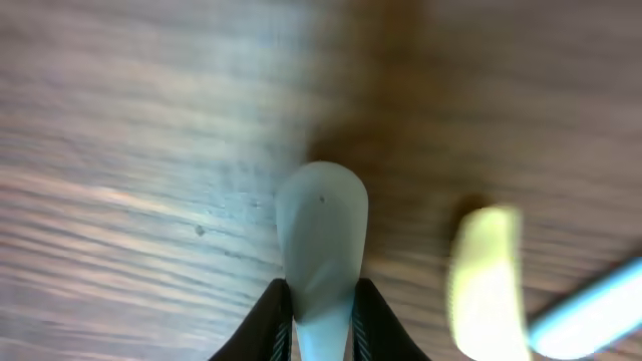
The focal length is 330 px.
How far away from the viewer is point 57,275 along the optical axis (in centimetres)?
11.9

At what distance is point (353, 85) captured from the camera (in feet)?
0.260

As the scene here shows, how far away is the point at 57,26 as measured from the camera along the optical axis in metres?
0.076

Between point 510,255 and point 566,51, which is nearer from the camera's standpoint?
point 566,51

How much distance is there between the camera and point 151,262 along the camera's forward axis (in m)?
0.113

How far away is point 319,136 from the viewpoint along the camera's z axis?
86 millimetres

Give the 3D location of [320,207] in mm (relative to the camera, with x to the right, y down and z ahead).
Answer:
(1, 7, 81)

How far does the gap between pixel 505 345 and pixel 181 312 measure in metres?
0.123

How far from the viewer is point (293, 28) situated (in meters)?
0.074

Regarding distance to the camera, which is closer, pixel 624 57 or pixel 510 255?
pixel 624 57

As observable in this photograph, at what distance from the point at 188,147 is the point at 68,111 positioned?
0.107 feet

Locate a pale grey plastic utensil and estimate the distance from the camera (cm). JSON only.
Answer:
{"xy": [321, 231], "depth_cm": 8.4}

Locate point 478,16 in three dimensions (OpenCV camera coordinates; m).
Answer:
(0.035, -0.035, 0.070)

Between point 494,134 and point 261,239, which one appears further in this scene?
point 261,239

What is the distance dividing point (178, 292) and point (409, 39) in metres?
0.113

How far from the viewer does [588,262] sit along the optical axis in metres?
0.102

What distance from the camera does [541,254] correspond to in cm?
10.1
